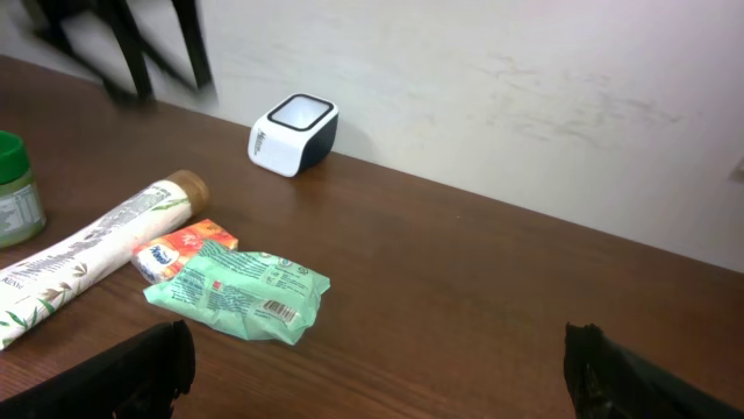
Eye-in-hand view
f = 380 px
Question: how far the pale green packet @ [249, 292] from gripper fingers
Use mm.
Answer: ~218 mm

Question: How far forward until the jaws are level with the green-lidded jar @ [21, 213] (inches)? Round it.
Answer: ~8 in

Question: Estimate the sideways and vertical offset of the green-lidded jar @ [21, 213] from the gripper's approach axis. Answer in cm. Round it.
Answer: left by 30 cm; down by 7 cm

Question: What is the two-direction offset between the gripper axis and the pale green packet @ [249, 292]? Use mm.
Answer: left by 93 mm; down by 109 mm

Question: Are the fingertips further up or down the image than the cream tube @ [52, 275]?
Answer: down

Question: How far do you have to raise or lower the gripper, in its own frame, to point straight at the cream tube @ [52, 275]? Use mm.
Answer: down by 87 mm

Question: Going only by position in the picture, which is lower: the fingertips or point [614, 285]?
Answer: the fingertips

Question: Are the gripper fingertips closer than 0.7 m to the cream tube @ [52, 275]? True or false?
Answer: true

